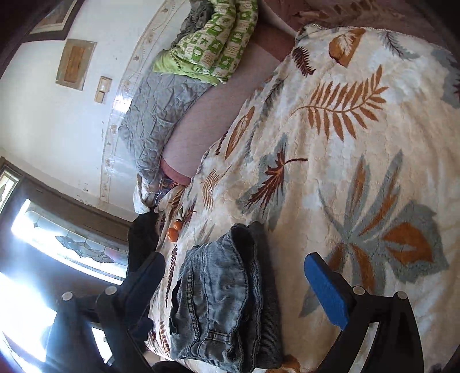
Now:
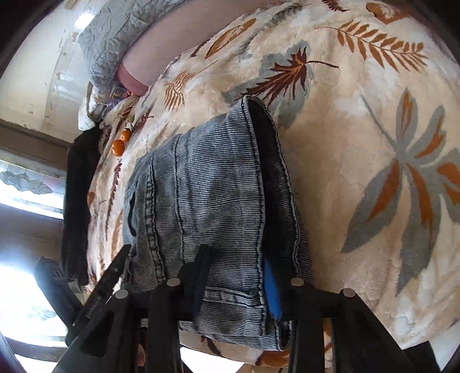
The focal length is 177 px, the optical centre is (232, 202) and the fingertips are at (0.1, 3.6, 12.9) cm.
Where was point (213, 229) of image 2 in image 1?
[222, 301]
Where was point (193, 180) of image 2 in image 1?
[211, 275]
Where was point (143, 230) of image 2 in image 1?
[185, 300]
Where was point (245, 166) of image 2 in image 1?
[236, 269]
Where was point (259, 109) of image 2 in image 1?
[244, 231]
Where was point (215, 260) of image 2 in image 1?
[223, 317]
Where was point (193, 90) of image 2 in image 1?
[217, 198]
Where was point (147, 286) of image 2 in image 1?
[187, 334]
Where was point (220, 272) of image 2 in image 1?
[224, 324]
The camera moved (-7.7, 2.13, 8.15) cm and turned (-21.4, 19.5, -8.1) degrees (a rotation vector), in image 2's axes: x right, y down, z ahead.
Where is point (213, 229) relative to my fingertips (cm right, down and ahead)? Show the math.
Same point in image 1: (222, 301)
Lens distortion: noticeable, but triangulation still works here
With the camera's turn undone = (222, 301) rotated by (21.4, -19.5, 8.1) degrees = (153, 224)
Disparity in x = 153 − 213 = -60 px
Pixels from centre = 153 − 232 = -79 px
Depth = (focal length × move right − pixels from centre × move ahead) / disparity = (177 × (-7.7) − (-79) × 8.15) / (-60) = (-1362.9 − (-643.85)) / (-60) = -719.05 / (-60) = 12.0 cm
Right of the camera = (x − centre x) × depth / focal length = (213 − 232) × 12.0 / 177 = -1.3 cm
Down from the camera = (y − centre y) × depth / focal length = (229 − 202) × 12.0 / 177 = 1.8 cm
Offset = (right, down, depth) − fingertips = (-1.3, 1.8, 12.0) − (0.1, 3.6, 12.9) = (-1.4, -1.8, -0.9) cm
Between the fingers? no
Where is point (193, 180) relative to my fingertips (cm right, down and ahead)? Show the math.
Same point in image 1: (211, 275)
Lens distortion: small
With the camera's turn undone = (211, 275) rotated by (21.4, -19.5, 8.1) degrees = (142, 200)
Disparity in x = 142 − 193 = -51 px
Pixels from centre = 142 − 232 = -90 px
Depth = (focal length × move right − pixels from centre × move ahead) / disparity = (177 × (-7.7) − (-90) × 8.15) / (-51) = (-1362.9 − (-733.5)) / (-51) = -629.4 / (-51) = 12.3 cm
Right of the camera = (x − centre x) × depth / focal length = (193 − 232) × 12.3 / 177 = -2.7 cm
Down from the camera = (y − centre y) × depth / focal length = (180 − 202) × 12.3 / 177 = -1.5 cm
Offset = (right, down, depth) − fingertips = (-2.7, -1.5, 12.3) − (0.1, 3.6, 12.9) = (-2.8, -5.1, -0.6) cm
Between the fingers? no
